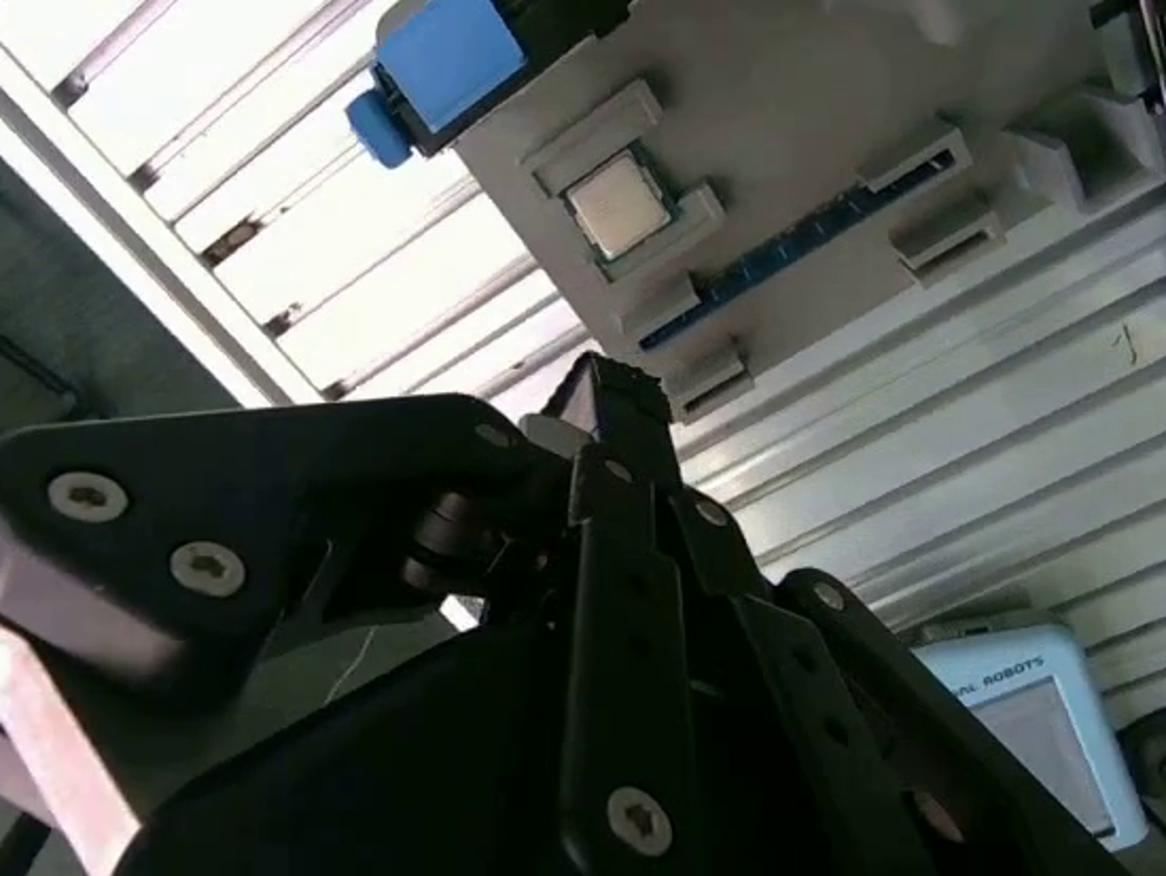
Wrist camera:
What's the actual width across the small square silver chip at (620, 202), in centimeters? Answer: Maybe 3.2 centimeters.
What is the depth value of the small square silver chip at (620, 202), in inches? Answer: Looks like 13.1 inches.
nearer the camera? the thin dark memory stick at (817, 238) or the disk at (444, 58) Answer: The nearer one is the disk.
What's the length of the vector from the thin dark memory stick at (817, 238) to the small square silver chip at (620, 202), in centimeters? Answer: It comes to 7.8 centimeters.
